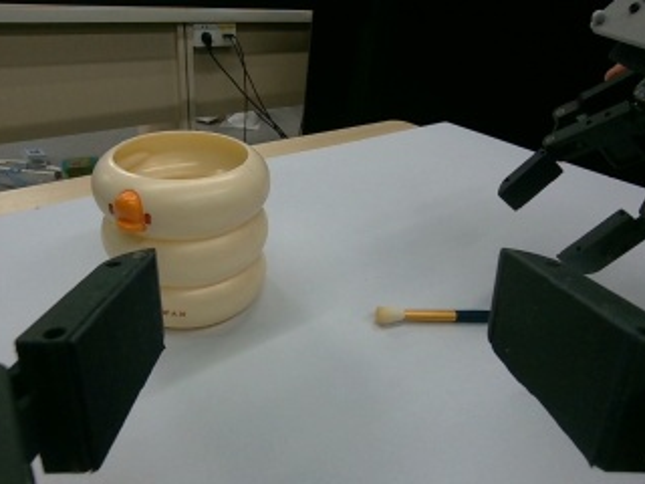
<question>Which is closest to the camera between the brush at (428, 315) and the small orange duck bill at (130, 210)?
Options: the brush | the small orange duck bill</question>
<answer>the small orange duck bill</answer>
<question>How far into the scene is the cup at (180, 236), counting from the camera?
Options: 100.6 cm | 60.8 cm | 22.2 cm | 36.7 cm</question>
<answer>22.2 cm</answer>
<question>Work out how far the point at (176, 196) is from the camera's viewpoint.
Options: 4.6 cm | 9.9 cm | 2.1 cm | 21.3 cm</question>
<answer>21.3 cm</answer>
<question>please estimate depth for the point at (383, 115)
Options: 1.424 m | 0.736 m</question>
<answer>1.424 m</answer>
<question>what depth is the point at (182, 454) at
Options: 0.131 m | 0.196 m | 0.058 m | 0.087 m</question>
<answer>0.196 m</answer>
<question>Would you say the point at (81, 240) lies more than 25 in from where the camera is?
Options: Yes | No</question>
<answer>No</answer>
